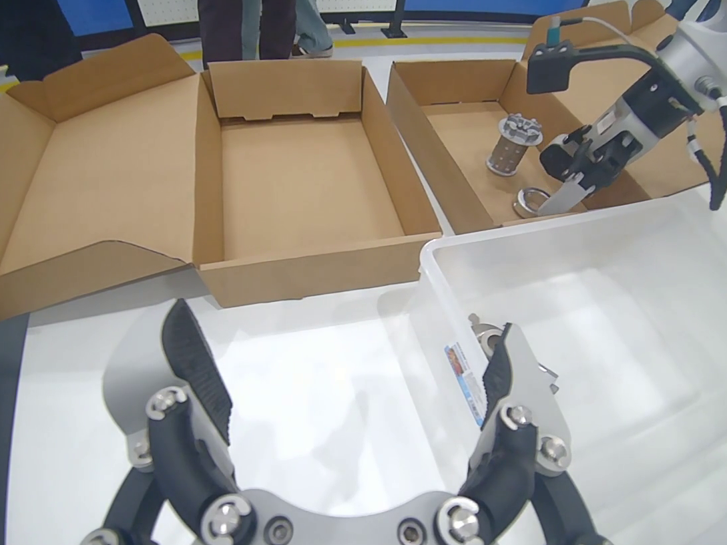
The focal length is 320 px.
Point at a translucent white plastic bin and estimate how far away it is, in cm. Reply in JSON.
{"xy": [639, 302], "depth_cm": 33.7}
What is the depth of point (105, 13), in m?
1.261
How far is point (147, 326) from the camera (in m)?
0.092
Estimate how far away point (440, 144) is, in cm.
36.7
